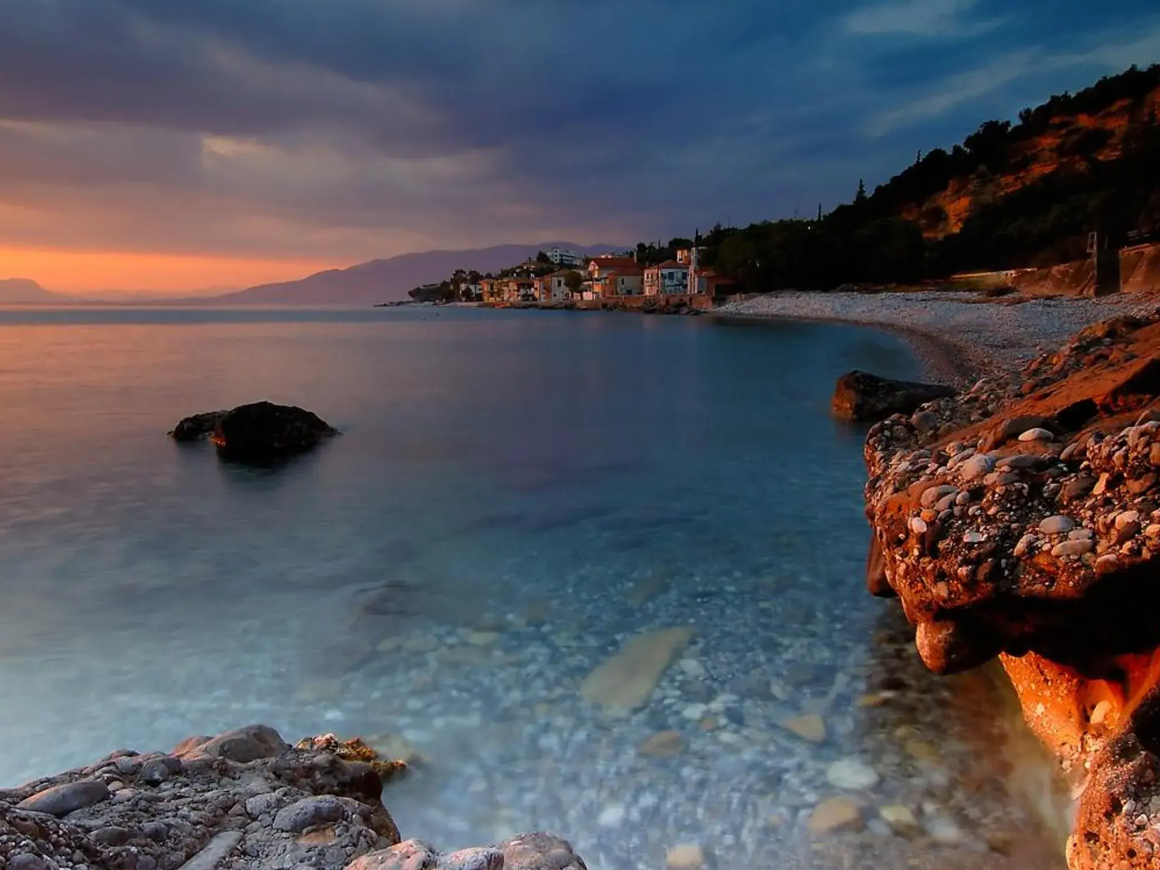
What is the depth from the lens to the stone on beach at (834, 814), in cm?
380.5
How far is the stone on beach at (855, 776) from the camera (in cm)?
412.5
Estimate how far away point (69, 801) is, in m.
2.701
